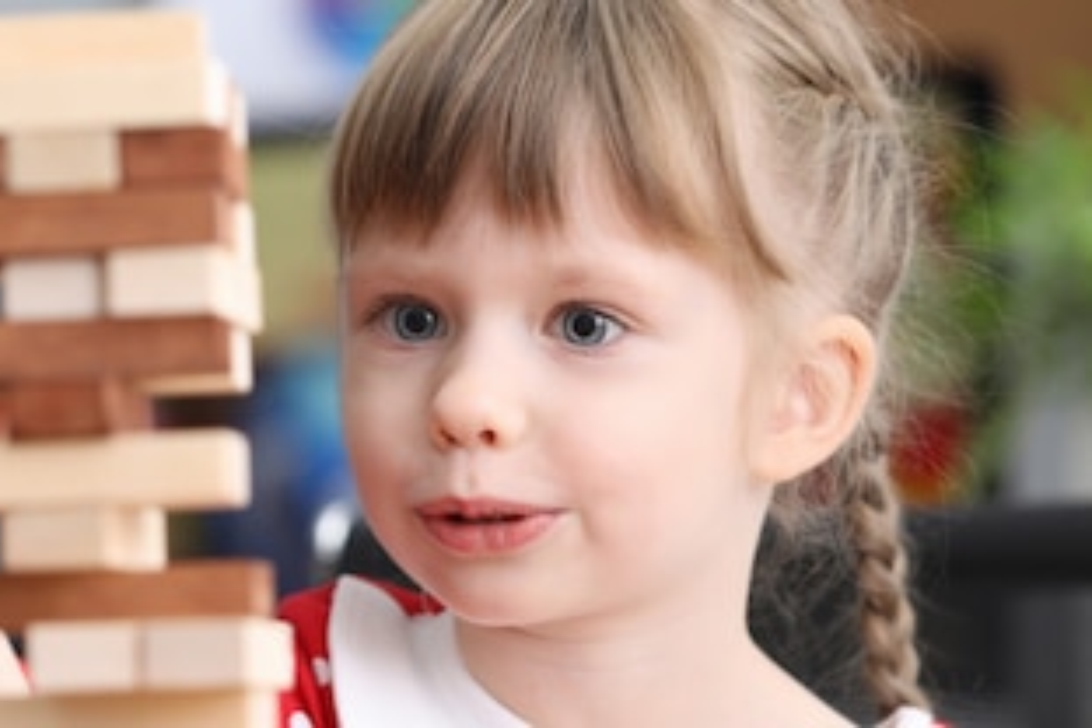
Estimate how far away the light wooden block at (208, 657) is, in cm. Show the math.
Opposite edges: (142, 653), (292, 652)
Actual size: about 3.4 cm
Size in pixels = sqrt((292 - 142)^2 + (653 - 652)^2) = 150 px
Focal length: about 5160 px
Distance from the camera = focal length * actual size / size in pixels = 5160 * 3.4 / 150 = 117.0 cm
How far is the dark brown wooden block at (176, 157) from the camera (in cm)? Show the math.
Opposite edges: (121, 165), (247, 160)
Actual size: about 2.8 cm
Size in pixels = sqrt((247 - 121)^2 + (165 - 160)^2) = 126 px
Distance from the camera = focal length * actual size / size in pixels = 5160 * 2.8 / 126 = 114.7 cm
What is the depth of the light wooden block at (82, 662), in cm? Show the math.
Opposite edges: (26, 658), (140, 653)
Actual size: about 2.6 cm
Size in pixels = sqrt((140 - 26)^2 + (658 - 653)^2) = 114 px
Distance from the camera = focal length * actual size / size in pixels = 5160 * 2.6 / 114 = 117.7 cm
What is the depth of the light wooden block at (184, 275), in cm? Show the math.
Opposite edges: (104, 267), (258, 267)
Actual size: about 3.4 cm
Size in pixels = 258 - 104 = 154 px
Distance from the camera = focal length * actual size / size in pixels = 5160 * 3.4 / 154 = 113.9 cm
